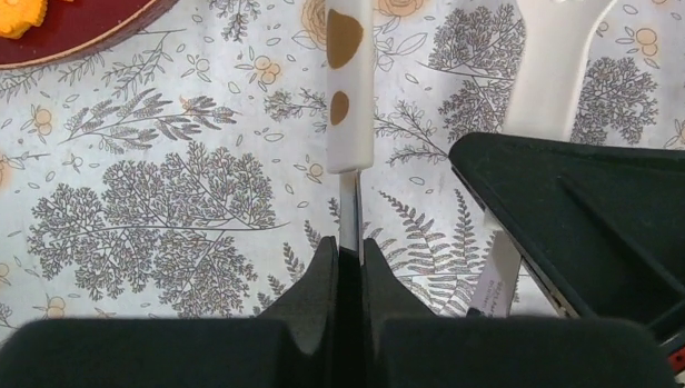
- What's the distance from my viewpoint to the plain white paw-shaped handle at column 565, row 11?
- About 0.147 m
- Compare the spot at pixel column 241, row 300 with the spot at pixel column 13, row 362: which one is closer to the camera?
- The spot at pixel column 13, row 362
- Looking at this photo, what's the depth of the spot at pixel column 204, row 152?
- About 0.289 m
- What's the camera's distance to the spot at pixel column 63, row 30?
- About 0.297 m
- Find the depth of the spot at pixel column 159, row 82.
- About 0.293 m
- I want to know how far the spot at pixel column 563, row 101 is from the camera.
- About 0.149 m
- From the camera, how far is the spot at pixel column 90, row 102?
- About 0.298 m
